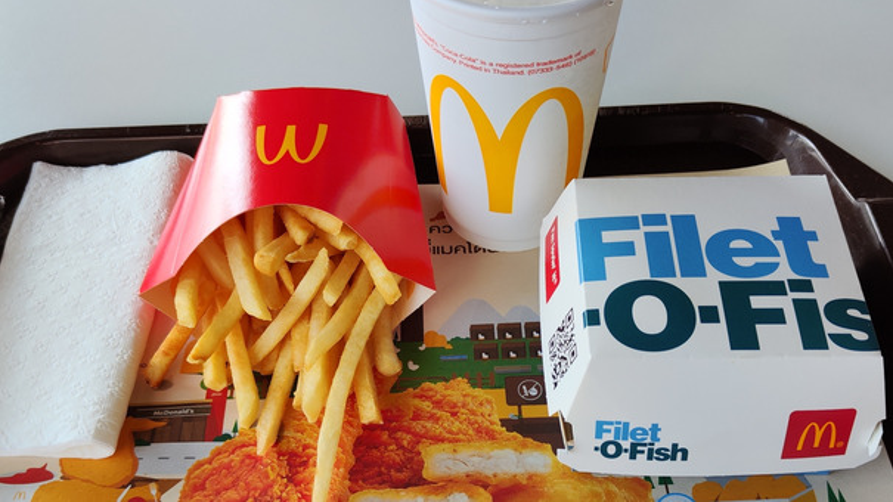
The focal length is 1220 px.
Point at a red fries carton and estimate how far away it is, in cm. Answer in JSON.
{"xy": [303, 172], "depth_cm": 44.0}
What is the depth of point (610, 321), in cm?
39.5
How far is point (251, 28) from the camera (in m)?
0.579
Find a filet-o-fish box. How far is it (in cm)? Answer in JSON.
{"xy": [706, 329], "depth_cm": 39.3}
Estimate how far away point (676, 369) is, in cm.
38.8
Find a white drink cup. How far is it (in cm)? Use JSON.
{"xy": [512, 34], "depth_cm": 40.2}
